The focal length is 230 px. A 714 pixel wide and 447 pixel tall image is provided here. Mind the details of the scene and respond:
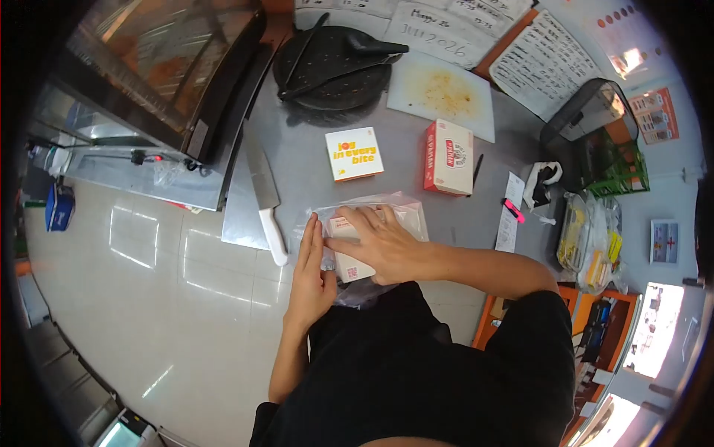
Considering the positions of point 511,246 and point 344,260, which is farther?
point 511,246

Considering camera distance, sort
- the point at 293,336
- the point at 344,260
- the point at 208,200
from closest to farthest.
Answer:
the point at 293,336 < the point at 344,260 < the point at 208,200

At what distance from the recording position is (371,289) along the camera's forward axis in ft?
1.319

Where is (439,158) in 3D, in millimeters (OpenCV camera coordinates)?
(173, -165, 489)

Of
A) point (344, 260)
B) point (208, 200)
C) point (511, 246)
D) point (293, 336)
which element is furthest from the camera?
point (511, 246)

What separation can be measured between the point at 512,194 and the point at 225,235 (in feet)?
2.638

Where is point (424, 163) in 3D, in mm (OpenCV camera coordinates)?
(152, -169, 546)

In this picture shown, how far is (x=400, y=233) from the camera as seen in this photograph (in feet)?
1.120

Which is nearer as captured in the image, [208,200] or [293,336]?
[293,336]

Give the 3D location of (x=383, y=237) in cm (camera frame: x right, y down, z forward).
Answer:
(2.9, 1.1, 33.4)

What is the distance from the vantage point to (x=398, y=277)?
1.073ft

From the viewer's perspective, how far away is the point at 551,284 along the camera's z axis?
258mm

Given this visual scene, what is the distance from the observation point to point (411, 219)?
35.6 centimetres

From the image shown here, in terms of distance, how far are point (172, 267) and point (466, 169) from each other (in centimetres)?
174.7

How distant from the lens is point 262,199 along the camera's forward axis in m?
0.472

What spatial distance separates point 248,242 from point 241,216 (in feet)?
0.200

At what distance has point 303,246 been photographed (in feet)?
1.115

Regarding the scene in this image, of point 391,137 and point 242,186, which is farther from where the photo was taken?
point 391,137

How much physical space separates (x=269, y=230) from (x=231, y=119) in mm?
311

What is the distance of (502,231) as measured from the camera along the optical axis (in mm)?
588

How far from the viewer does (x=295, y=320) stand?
32.1 cm

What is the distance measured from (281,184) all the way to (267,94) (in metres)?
0.256

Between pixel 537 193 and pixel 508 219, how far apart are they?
14.3cm
